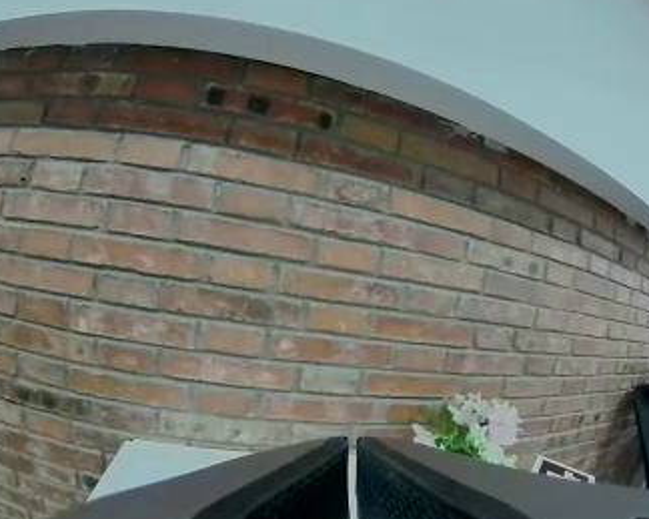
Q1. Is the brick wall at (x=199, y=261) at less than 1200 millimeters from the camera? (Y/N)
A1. Y

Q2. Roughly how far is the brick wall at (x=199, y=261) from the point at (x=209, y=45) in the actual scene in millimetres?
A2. 344 millimeters

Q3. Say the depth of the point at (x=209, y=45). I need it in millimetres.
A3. 413 millimeters

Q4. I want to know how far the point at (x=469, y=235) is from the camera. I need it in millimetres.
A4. 575 millimeters

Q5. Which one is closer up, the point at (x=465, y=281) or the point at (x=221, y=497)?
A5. The point at (x=221, y=497)

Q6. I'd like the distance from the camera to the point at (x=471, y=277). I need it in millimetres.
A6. 577 millimeters

